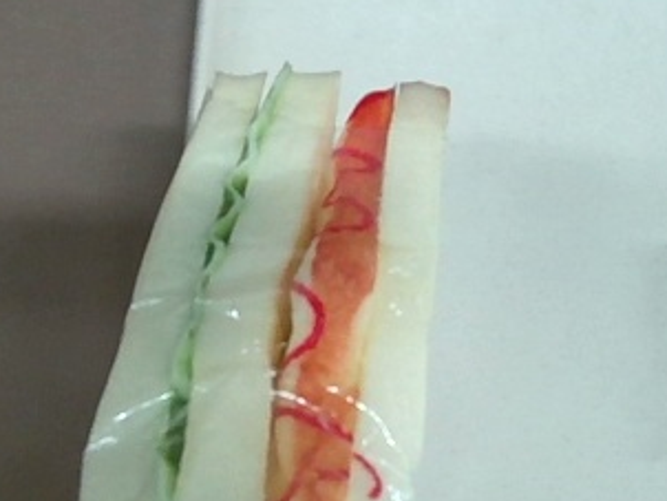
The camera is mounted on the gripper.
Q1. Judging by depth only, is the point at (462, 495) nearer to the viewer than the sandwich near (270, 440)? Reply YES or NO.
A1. NO.

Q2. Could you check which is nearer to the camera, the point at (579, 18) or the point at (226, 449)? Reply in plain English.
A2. Going with the point at (226, 449).

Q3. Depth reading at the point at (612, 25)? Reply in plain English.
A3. The camera is 10.8 inches from the point at (612, 25).

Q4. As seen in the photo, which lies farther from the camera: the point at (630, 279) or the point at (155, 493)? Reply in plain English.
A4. Looks like the point at (630, 279).

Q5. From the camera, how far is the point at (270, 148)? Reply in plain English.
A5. Maybe 6.0 inches.

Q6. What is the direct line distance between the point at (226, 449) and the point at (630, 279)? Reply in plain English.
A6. That's roughly 8.1 inches.

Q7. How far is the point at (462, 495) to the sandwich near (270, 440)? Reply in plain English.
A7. Close to 7.6 inches.

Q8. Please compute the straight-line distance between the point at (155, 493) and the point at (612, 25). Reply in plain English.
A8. Somewhere around 8.8 inches.

